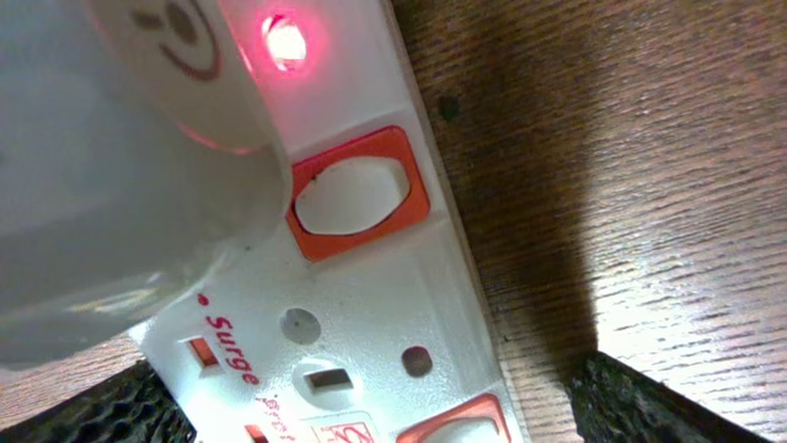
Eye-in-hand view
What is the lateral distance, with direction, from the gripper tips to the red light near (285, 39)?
Left by 1.4 cm.
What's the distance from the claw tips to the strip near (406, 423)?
2.0 cm.
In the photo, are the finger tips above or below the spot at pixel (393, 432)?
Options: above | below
above
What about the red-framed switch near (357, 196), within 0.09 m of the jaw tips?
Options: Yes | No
Yes
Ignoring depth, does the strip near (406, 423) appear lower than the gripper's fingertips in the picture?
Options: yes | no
yes
